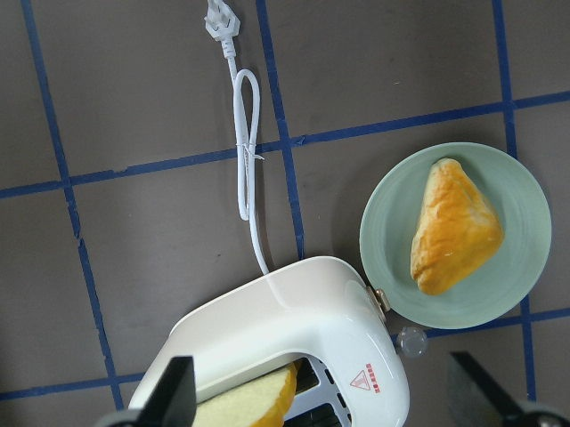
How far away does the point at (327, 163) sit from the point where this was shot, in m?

0.447 m

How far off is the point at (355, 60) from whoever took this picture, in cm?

43.0 cm

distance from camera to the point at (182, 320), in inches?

17.8 in

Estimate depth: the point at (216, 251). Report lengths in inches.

18.3 in

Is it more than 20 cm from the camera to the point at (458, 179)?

yes

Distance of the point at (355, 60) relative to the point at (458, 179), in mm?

161 mm

